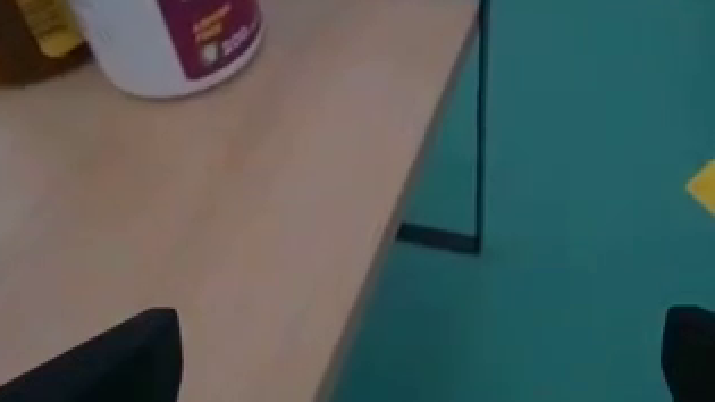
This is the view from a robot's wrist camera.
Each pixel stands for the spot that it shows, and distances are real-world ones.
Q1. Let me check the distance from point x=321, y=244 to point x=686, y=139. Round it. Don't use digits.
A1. Twenty-eight centimetres

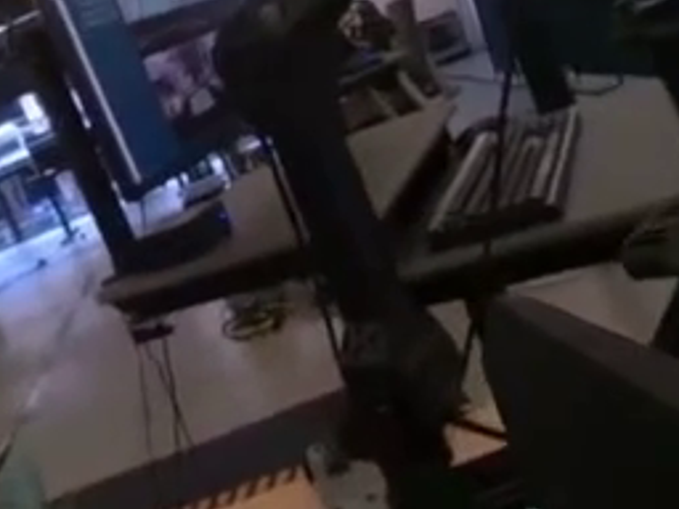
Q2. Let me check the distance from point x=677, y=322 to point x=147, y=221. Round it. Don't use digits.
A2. Seventy-three centimetres

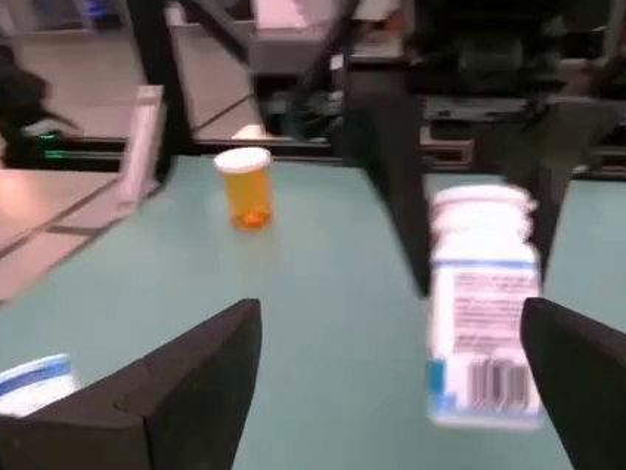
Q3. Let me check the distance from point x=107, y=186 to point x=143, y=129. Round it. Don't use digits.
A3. Two hundred fifty-six centimetres

